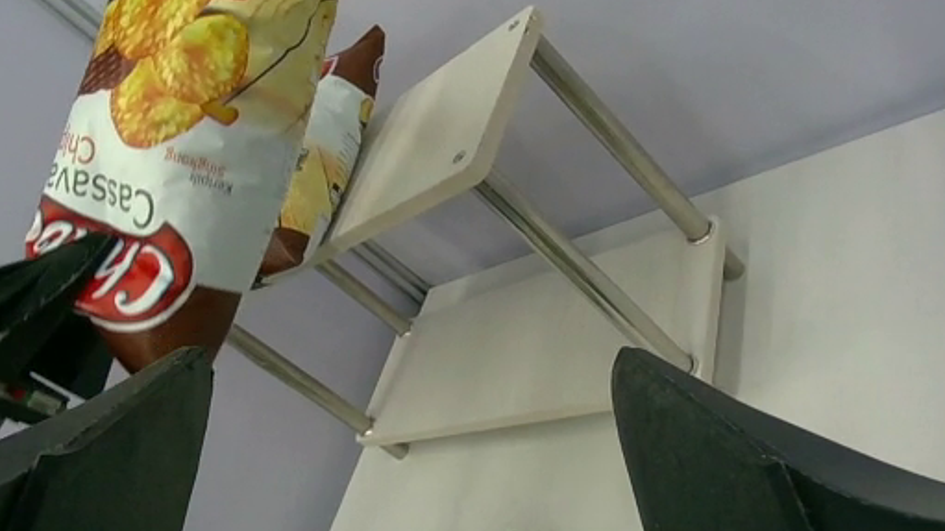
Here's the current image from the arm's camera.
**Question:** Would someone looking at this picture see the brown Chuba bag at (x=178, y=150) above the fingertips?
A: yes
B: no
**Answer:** A: yes

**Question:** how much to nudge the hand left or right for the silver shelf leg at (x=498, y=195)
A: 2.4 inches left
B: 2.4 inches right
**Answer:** B: 2.4 inches right

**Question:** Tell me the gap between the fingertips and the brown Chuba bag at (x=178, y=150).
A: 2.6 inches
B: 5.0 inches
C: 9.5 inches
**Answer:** C: 9.5 inches

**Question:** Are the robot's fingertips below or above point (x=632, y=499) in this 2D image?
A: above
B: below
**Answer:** A: above

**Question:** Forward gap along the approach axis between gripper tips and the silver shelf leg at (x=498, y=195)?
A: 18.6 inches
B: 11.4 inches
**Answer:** B: 11.4 inches

